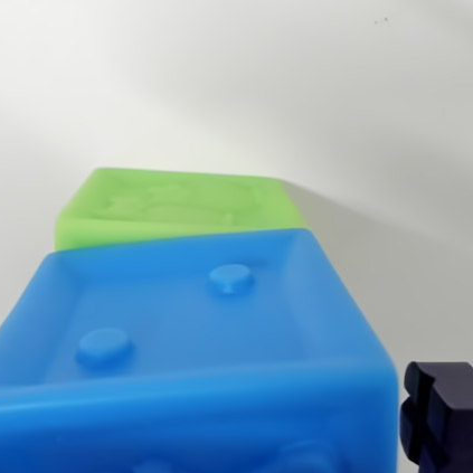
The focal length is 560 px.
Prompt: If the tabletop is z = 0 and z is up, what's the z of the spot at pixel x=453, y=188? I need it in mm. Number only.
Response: 0

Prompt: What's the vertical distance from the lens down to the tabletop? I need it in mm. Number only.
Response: 159

